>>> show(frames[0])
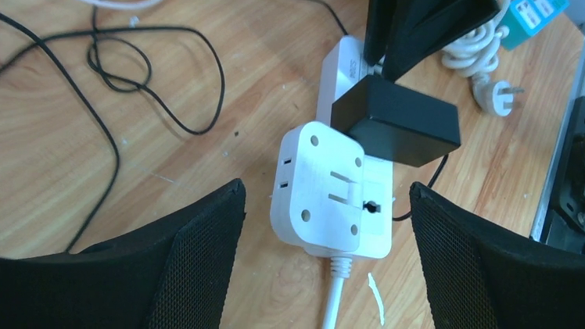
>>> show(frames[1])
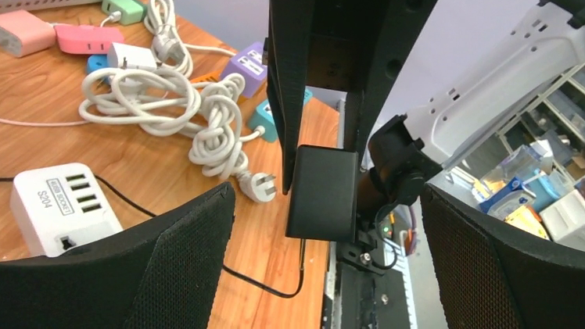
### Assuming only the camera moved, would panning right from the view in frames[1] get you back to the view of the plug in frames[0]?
No.

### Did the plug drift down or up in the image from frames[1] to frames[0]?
Up.

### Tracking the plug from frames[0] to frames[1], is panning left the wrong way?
No.

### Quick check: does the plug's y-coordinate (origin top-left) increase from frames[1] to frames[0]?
No.

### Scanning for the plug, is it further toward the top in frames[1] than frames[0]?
No.

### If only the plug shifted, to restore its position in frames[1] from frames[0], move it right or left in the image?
Left.

